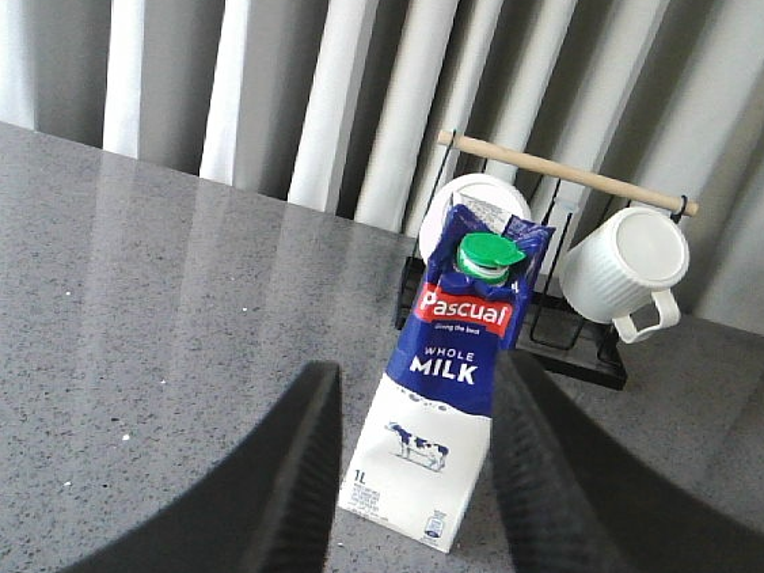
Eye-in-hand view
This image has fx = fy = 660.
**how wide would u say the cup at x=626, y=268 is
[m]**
0.115 m

